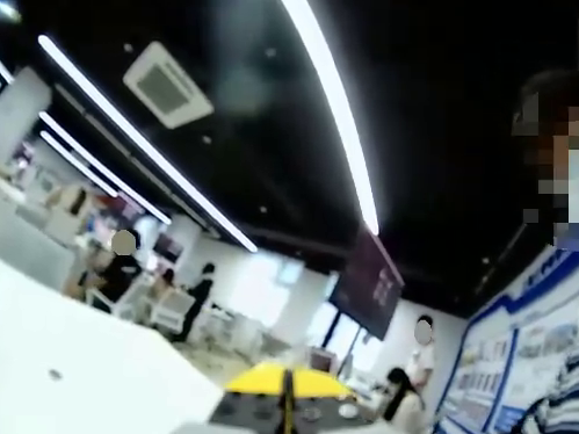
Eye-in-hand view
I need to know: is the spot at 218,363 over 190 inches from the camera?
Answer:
nope
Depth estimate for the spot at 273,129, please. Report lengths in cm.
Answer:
approx. 250.0 centimeters
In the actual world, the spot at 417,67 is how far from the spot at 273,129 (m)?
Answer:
approx. 1.594 meters
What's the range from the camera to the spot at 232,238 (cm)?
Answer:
approx. 589.3 centimeters
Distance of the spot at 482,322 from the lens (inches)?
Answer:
approx. 99.8 inches
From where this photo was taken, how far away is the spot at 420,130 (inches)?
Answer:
approx. 69.5 inches
